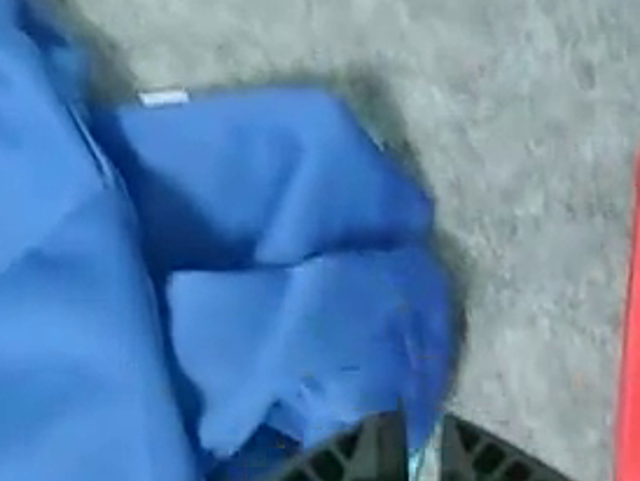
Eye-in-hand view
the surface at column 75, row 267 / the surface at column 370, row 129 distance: 0.078 m
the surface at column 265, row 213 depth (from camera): 0.259 m
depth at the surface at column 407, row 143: 0.264 m
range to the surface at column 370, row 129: 0.266 m
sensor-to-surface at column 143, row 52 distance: 0.275 m
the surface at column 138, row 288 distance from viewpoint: 0.253 m
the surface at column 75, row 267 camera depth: 0.263 m
